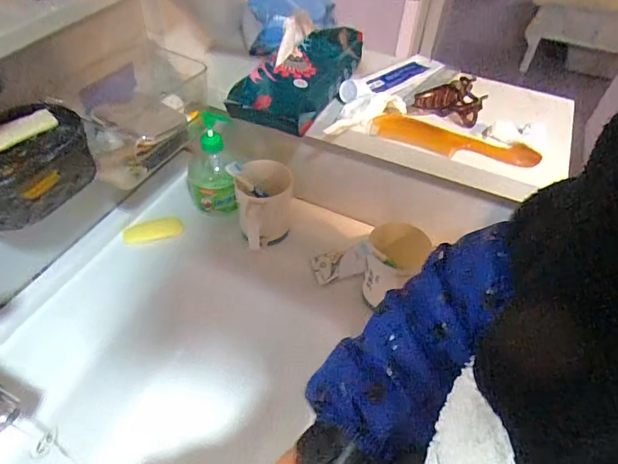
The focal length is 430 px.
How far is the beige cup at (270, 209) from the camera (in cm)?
62.8
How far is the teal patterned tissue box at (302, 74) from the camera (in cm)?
59.1
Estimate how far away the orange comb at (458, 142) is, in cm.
55.5
